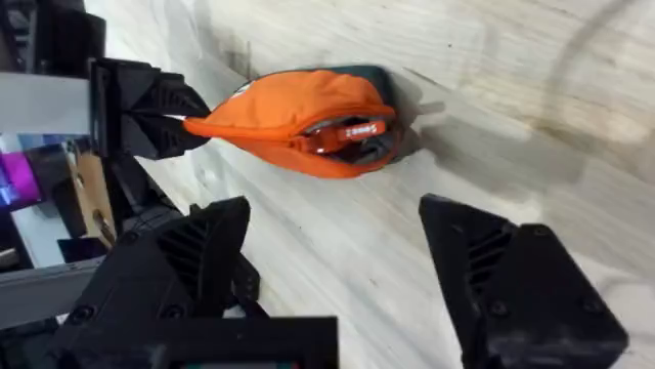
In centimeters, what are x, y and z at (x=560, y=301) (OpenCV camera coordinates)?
(6.6, 3.5, 10.7)

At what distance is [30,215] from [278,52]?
10.899 ft

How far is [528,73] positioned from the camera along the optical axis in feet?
0.711

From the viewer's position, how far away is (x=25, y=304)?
445mm

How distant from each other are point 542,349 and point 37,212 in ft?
11.685

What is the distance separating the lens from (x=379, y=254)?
1.177 feet

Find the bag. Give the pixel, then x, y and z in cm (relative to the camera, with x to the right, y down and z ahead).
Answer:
(292, 116), at (-2.7, -4.3, 25.4)

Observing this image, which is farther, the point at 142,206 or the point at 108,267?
the point at 142,206

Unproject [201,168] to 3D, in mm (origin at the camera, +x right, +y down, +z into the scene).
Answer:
(-211, -17, 606)

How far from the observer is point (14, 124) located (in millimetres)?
346

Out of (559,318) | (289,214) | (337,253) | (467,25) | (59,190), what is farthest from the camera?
(59,190)

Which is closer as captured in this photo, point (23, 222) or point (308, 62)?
point (308, 62)

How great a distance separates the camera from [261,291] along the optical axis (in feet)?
1.923

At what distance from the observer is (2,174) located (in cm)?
160.5

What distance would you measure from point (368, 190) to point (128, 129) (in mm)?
254

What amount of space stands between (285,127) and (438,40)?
0.118 meters

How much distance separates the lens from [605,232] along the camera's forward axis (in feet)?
0.699

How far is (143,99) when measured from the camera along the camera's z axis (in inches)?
14.67
